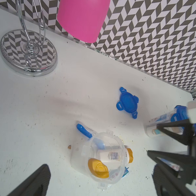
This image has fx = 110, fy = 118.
(1) In the camera's picture, would you move the gripper up or down to point at the packed bottle at [97, 167]?
(A) up
(B) down
Solution: (B) down
(2) Measure the sideways offset of the loose lid at [127, 102] from the jaws.
(A) 12.8 cm left
(B) 12.8 cm right
Solution: (B) 12.8 cm right
(3) How far away along the pointing direction is the packed bottle at [97, 167] from the gripper fingertips?
(A) 3.6 cm
(B) 10.7 cm
(C) 6.2 cm
(D) 18.6 cm
Solution: (C) 6.2 cm
(4) Horizontal alignment with the blue toothbrush at [83, 130] requires moving which way, left or right?
(A) right
(B) left
Solution: (B) left
